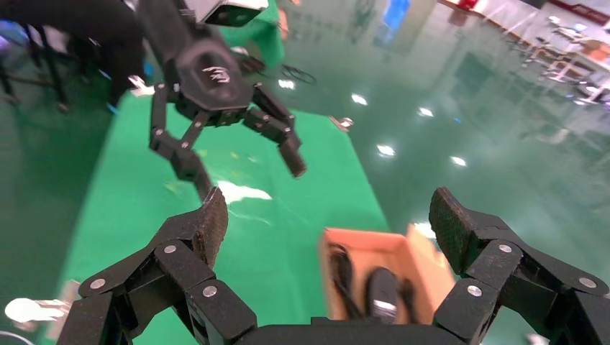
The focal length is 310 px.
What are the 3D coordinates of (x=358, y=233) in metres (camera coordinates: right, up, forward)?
(0.099, -0.112, 0.605)

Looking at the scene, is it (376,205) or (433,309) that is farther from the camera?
(376,205)

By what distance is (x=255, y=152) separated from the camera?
2.433 ft

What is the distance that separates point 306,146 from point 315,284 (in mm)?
382

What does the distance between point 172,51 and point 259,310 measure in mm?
388

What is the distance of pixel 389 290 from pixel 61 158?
1469mm

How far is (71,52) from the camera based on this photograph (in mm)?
1770

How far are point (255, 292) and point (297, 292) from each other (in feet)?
0.234

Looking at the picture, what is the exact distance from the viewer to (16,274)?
1.012 meters

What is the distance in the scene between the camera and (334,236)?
0.597 m

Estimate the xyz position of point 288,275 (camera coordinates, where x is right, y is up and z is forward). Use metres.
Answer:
(-0.032, -0.174, 0.546)

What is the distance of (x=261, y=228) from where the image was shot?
1.958 ft

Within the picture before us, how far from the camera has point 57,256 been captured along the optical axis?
107.6 cm

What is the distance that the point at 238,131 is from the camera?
77.5cm

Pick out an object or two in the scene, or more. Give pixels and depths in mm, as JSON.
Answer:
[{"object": "box", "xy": [360, 240], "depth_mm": 615}]

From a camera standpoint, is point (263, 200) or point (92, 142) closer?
point (263, 200)

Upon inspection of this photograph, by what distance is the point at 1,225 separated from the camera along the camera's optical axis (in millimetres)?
1090

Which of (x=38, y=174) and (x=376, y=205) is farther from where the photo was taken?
(x=38, y=174)
